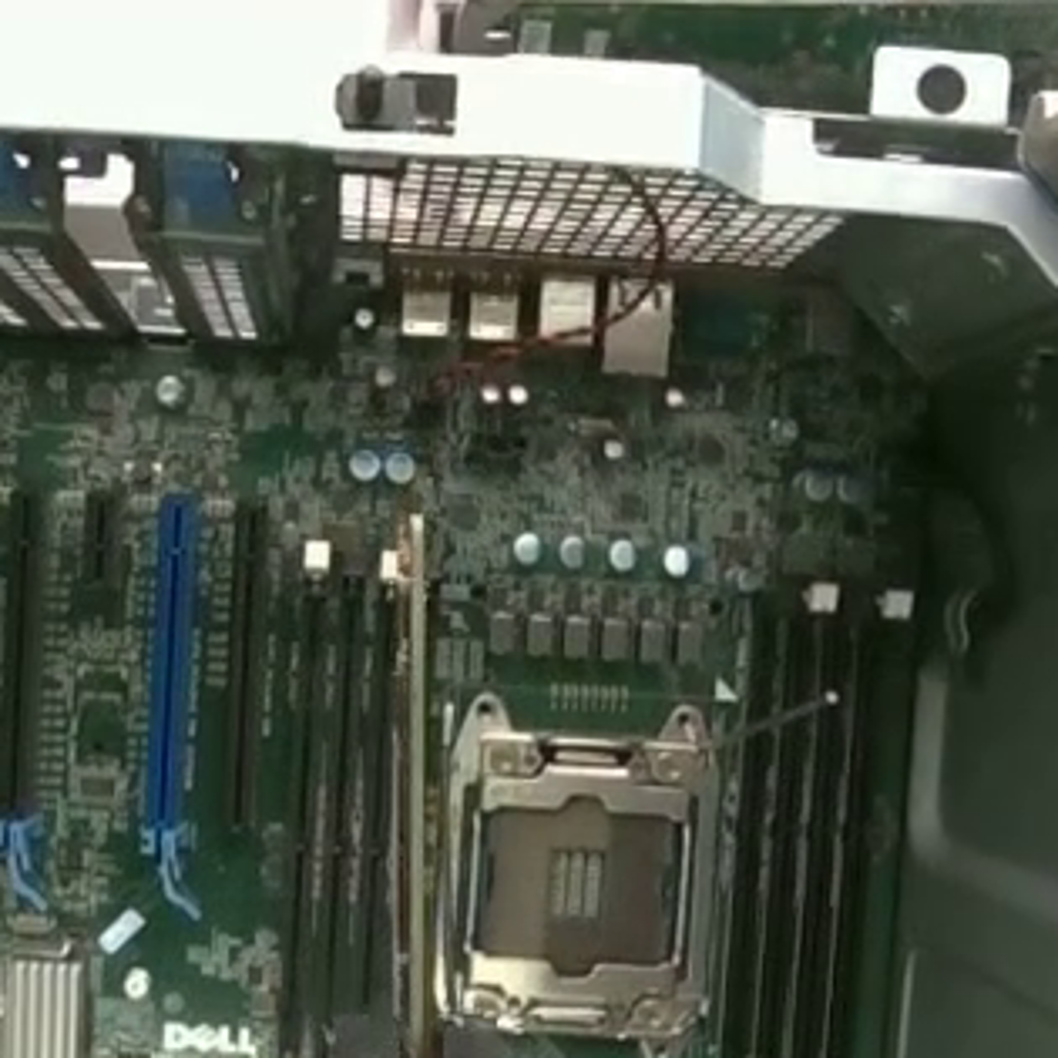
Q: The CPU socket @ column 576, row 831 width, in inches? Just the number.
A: 2.9
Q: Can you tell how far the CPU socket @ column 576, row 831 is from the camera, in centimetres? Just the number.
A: 36.9
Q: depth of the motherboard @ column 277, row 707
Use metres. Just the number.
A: 0.370
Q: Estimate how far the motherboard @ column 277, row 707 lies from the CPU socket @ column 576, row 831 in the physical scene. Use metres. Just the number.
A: 0.090
